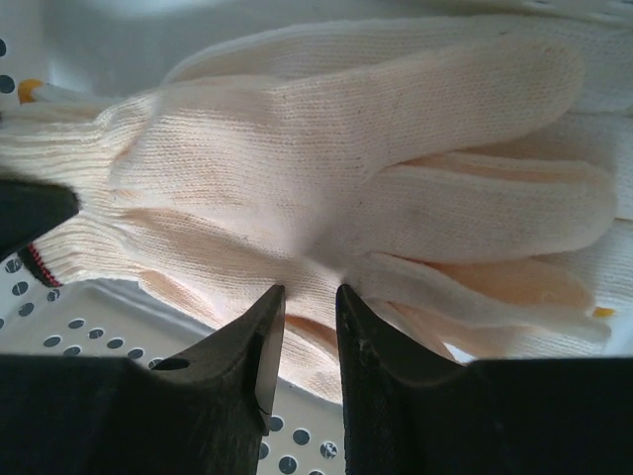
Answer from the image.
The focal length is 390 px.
[request] left/right distance from the fingertips to the cream-white knit glove located at [225, 185]
(Unit: millimeters)
[reply] It's 26 mm to the left.
[request] Please report the distance between the lens and the cream-white knit glove located at [225, 185]. (Unit: millimeters)
[reply] It's 121 mm away.
